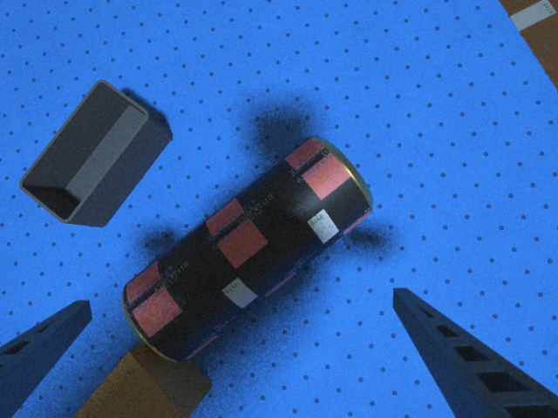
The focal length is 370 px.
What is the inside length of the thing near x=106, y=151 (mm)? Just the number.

74

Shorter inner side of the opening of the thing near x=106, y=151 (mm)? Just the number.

36

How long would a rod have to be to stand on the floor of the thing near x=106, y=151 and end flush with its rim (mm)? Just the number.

34

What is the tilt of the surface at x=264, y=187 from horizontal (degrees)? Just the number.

38

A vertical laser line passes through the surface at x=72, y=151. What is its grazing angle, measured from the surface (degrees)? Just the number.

0

